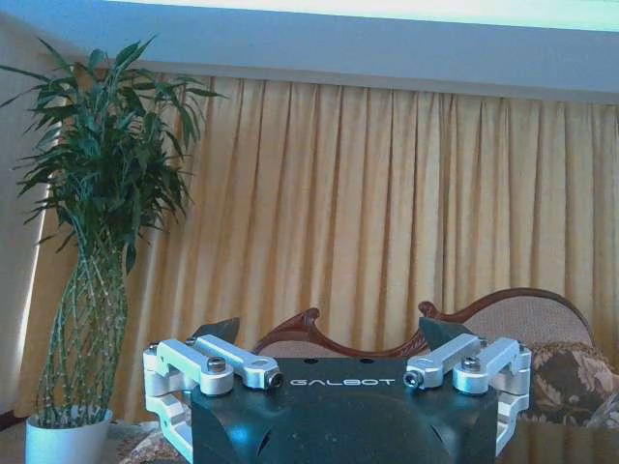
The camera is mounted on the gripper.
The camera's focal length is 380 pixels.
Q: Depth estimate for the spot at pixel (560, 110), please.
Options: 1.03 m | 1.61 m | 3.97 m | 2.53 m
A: 2.53 m
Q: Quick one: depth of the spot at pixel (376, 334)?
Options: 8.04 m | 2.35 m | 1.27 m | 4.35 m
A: 2.35 m
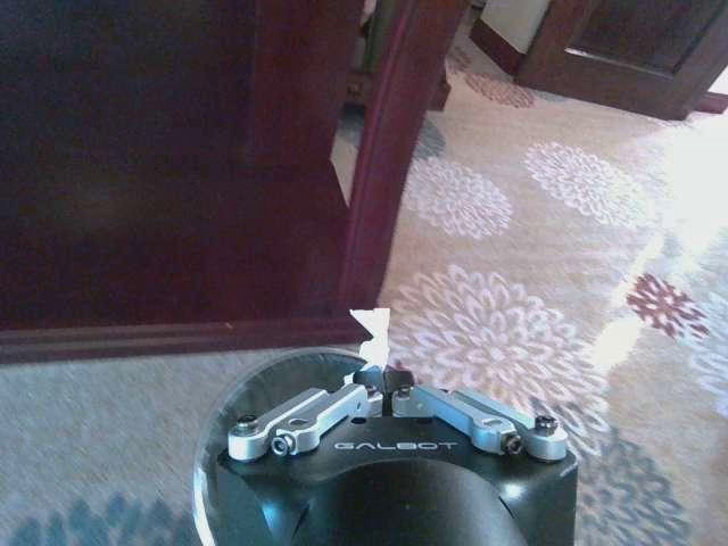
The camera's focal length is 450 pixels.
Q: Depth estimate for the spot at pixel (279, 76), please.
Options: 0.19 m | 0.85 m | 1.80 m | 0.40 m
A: 0.85 m
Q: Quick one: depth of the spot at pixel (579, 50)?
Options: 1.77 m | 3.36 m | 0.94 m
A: 1.77 m
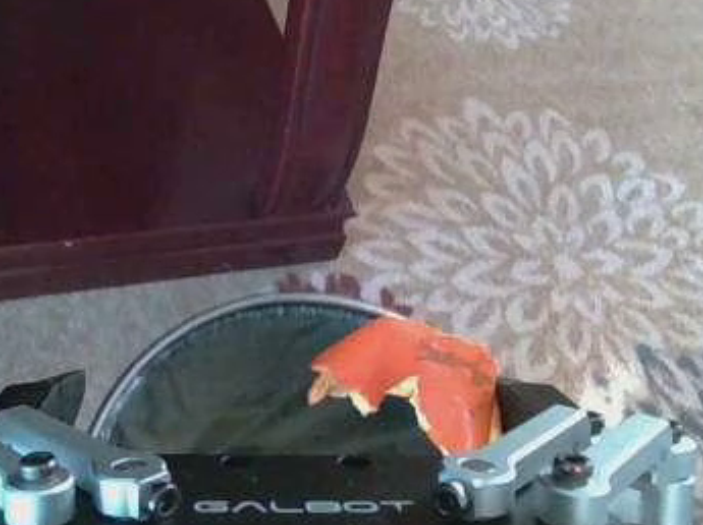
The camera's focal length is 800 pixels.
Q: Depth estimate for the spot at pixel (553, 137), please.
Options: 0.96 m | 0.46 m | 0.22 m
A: 0.96 m
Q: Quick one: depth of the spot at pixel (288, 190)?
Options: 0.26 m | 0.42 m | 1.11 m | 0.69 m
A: 0.69 m
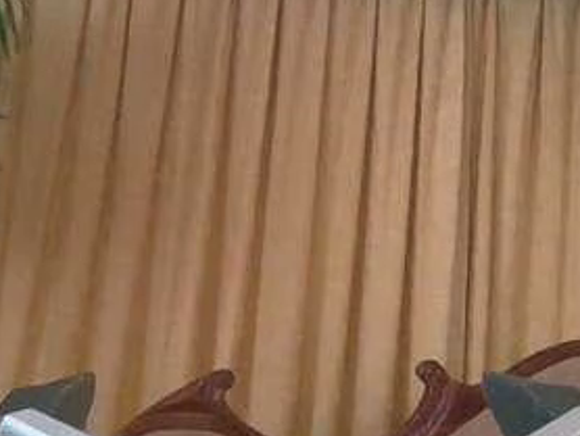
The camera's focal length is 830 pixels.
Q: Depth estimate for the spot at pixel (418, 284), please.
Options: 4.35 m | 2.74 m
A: 2.74 m
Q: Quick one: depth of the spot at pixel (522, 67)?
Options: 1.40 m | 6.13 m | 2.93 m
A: 2.93 m
